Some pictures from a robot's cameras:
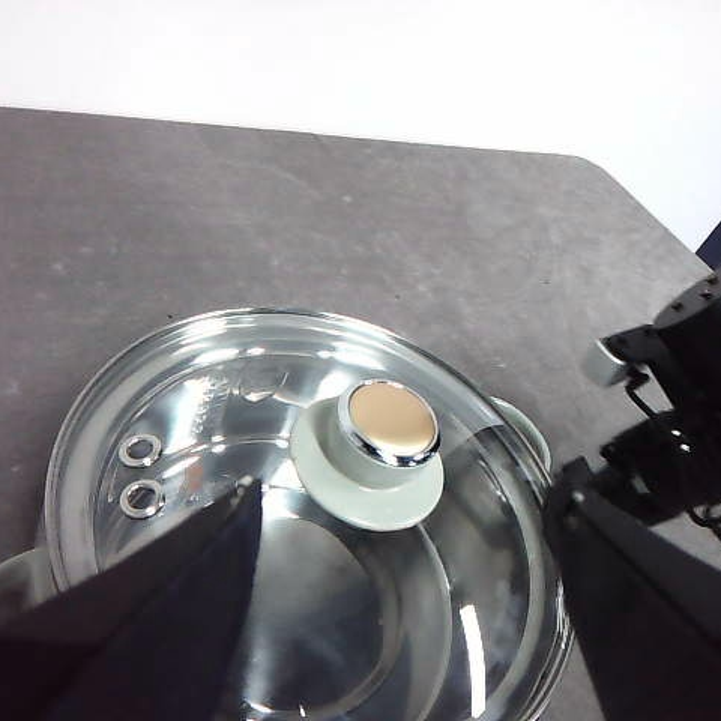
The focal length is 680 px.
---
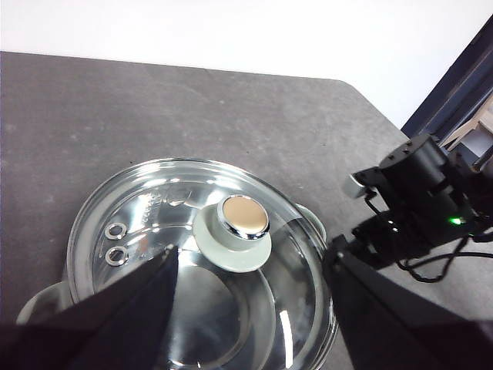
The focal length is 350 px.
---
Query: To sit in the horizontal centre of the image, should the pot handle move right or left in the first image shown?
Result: Right
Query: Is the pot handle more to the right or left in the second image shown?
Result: Left
